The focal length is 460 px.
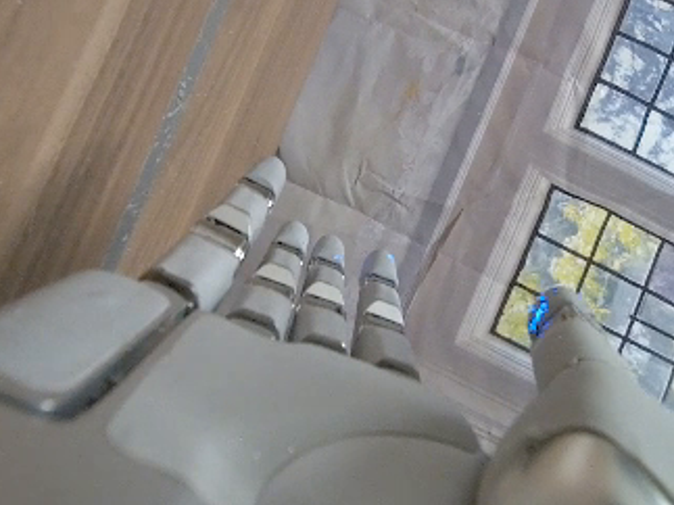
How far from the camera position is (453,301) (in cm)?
50.2

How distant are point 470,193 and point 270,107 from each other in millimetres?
231

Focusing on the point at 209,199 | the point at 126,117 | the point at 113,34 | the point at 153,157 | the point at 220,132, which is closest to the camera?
the point at 113,34

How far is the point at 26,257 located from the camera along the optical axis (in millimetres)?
188

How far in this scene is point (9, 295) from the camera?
18.9cm

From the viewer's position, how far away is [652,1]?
501 millimetres

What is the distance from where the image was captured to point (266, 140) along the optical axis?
0.461 metres

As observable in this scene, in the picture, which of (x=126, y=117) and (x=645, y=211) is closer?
(x=126, y=117)

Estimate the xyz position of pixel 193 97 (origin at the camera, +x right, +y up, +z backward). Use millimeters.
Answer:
(-84, 85, -272)

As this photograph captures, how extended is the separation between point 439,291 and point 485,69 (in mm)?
234

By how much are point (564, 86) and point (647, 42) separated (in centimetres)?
10.5

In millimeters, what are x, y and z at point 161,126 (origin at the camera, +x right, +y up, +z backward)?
(-94, 63, -250)

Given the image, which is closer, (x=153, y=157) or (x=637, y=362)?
(x=153, y=157)

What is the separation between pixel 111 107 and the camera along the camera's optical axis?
0.202m

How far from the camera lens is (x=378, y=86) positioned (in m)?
0.517

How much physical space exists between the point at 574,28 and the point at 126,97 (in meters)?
0.495

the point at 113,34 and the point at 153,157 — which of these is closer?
the point at 113,34

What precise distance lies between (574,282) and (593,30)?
0.262 meters

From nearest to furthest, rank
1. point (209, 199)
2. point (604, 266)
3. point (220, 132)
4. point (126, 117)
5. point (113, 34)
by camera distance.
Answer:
point (113, 34) < point (126, 117) < point (220, 132) < point (209, 199) < point (604, 266)

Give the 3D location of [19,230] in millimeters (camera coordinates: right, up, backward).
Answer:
(-119, 8, -179)

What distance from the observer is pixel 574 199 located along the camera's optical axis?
498 millimetres

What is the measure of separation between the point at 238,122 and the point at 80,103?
18.6 centimetres

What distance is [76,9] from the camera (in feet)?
0.528
